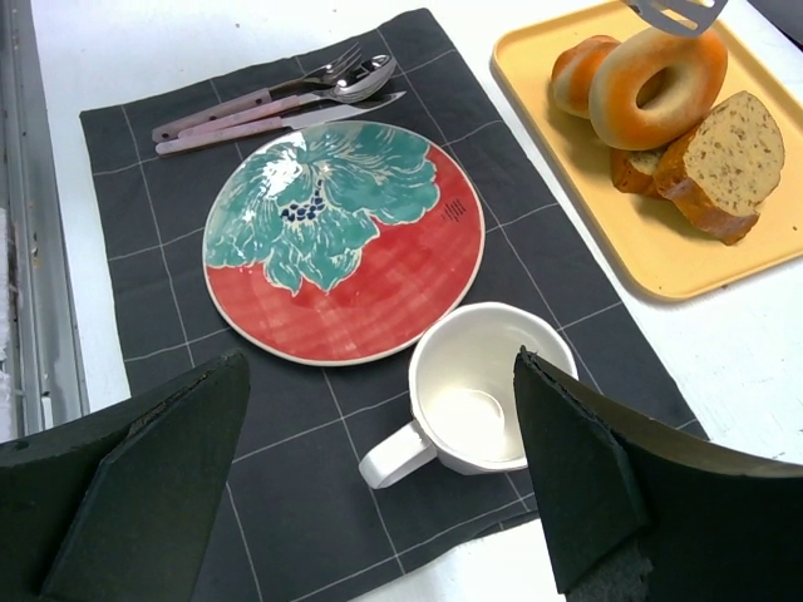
Are my fingertips within 7 centimetres of the mug at pixel (471, 389)? (yes/no)
Answer: no
